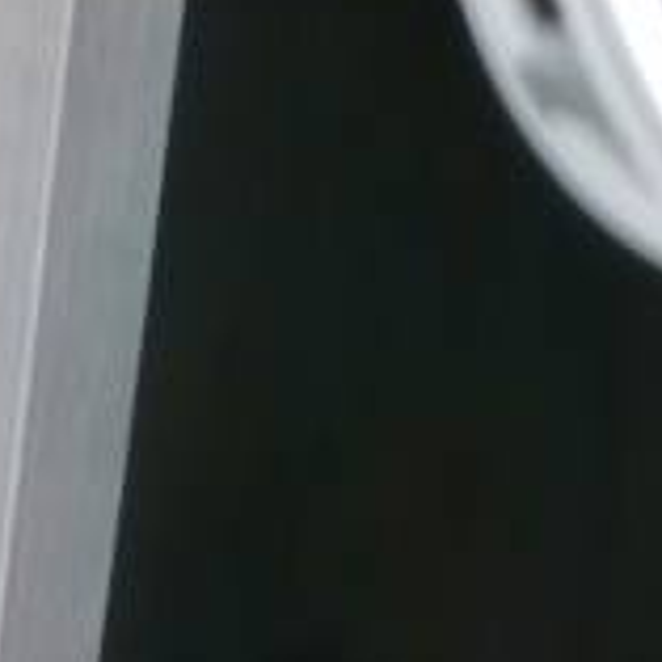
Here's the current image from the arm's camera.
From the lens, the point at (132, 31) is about 409 millimeters away.
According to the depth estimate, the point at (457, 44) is 410 millimeters from the camera.
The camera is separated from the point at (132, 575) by 434 millimeters.
